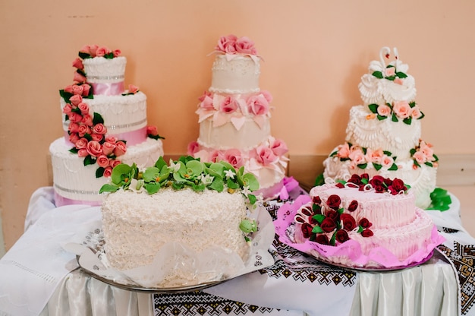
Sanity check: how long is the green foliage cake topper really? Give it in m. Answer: 0.37 m
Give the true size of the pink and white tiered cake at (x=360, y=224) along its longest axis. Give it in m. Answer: 0.42 m
